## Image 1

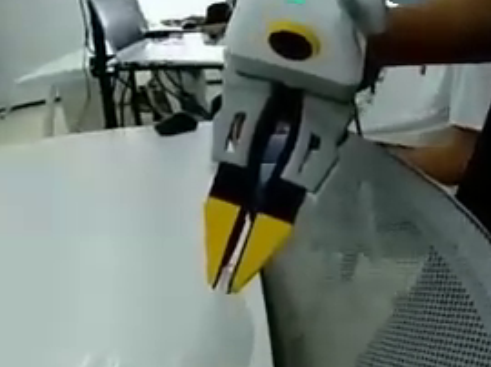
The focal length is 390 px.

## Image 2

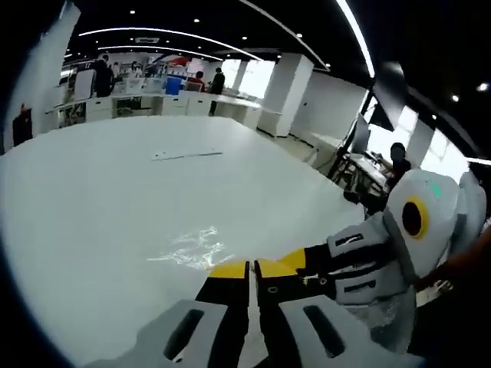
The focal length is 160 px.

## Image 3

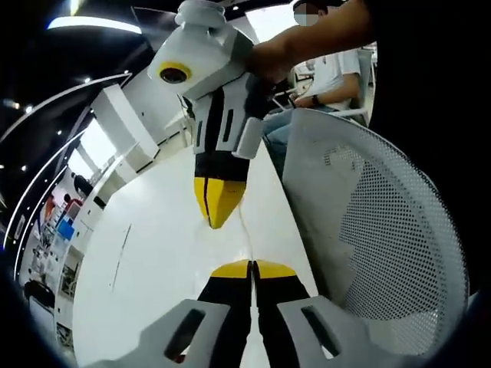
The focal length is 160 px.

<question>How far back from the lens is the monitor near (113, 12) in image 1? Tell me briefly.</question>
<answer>Close to 91.4 cm.</answer>
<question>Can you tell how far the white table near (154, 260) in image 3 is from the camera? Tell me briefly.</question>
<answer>The white table near (154, 260) in image 3 sits about 33.5 cm away.</answer>
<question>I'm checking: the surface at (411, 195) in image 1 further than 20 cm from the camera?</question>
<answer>Yes.</answer>
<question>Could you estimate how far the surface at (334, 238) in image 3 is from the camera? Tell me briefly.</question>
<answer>Depth: 22.5 cm.</answer>
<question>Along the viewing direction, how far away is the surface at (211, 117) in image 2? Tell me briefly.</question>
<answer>That's 111.9 cm.</answer>
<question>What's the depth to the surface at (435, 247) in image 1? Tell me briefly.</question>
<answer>25.6 cm from the camera.</answer>
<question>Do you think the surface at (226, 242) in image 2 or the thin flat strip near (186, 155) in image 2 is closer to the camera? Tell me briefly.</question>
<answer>Pretty sure it's the surface at (226, 242) in image 2.</answer>
